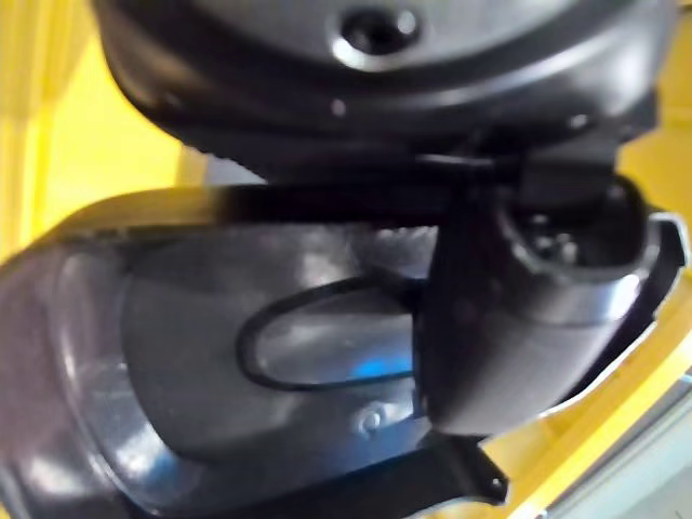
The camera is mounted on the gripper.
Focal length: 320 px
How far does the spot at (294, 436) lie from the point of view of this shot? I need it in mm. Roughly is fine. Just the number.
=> 112
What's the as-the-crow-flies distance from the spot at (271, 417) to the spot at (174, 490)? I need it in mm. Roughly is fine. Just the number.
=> 40
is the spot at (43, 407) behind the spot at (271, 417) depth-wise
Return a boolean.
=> False
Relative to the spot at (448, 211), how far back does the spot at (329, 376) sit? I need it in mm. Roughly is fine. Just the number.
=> 43
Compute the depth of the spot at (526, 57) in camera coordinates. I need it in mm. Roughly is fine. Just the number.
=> 39
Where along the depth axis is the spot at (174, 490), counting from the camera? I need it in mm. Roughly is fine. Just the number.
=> 106
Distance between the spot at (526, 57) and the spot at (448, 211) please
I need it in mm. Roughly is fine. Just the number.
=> 27
